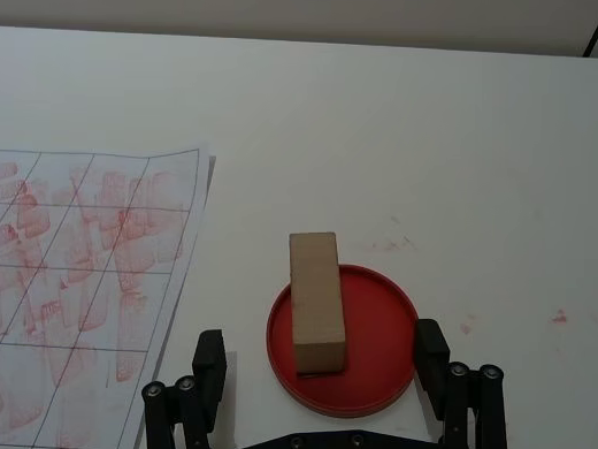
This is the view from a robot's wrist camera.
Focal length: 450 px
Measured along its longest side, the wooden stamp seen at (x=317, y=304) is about 6 centimeters.
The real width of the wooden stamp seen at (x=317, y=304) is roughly 2 centimeters.
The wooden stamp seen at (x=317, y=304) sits 17 centimeters from the camera.
